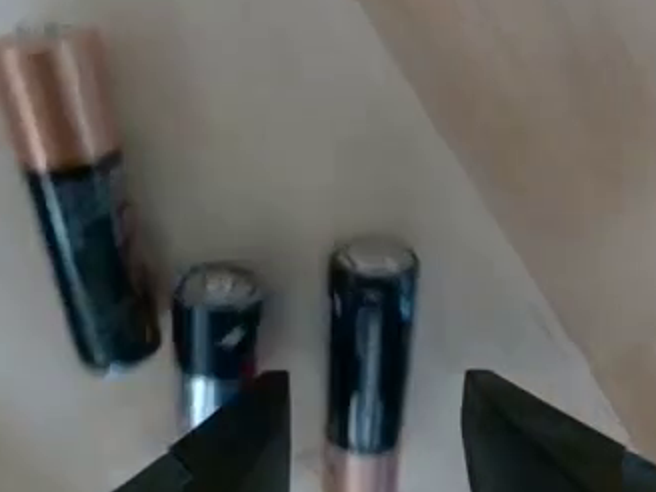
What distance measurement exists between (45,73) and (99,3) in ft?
0.039

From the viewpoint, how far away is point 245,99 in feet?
0.305

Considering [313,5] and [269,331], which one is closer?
[313,5]

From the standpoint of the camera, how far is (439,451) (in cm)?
12.2

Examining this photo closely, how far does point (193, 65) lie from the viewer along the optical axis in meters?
0.091

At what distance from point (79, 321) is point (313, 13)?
2.21 inches

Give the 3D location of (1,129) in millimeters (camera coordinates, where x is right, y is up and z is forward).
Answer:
(-47, 17, 93)

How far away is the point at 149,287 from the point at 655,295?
8.4 cm

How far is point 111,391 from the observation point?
113 mm

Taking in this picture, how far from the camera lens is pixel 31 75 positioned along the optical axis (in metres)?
0.083

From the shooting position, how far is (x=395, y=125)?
0.095 meters

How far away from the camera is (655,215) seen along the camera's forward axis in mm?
103

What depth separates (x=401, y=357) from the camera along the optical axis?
0.102m

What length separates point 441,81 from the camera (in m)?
0.093

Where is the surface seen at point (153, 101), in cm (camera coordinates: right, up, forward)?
(-2.5, 2.0, 9.2)

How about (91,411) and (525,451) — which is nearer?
(525,451)

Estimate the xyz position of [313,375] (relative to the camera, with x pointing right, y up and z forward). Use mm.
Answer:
(-3, -23, 113)

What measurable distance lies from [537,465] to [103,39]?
7.8 centimetres

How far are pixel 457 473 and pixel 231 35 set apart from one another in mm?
90

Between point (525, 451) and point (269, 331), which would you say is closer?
point (525, 451)
